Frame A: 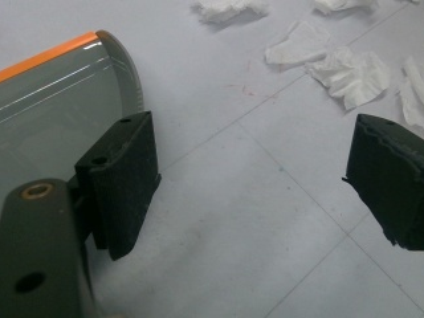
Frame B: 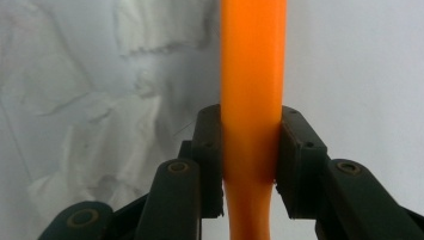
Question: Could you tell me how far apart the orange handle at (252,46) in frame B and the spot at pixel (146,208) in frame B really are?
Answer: 5.6 cm

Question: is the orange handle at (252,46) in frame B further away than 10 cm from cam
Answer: No

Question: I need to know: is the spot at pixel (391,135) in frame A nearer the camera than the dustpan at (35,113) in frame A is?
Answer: Yes

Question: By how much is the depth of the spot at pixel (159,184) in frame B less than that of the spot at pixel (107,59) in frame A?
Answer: 14.0 cm

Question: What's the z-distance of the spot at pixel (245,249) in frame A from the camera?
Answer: 14.7 cm

